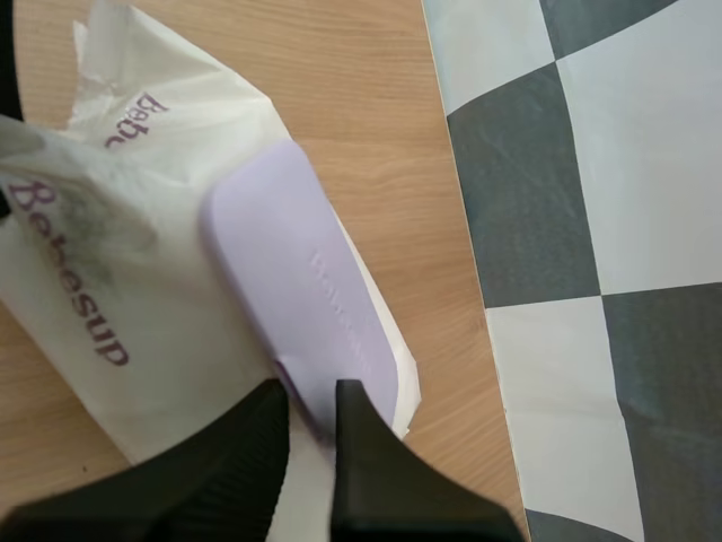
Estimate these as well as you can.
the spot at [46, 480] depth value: 16.9 centimeters
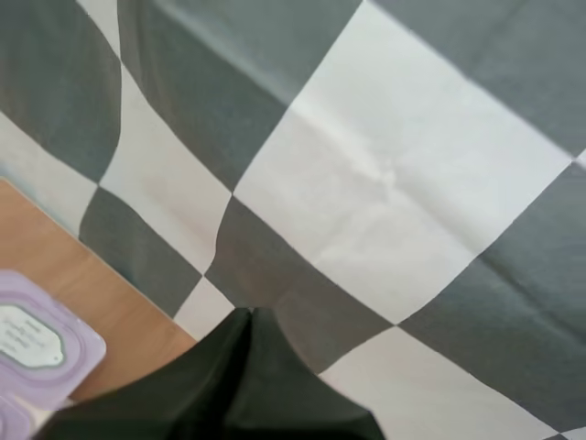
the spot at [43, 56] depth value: 34.0 centimeters
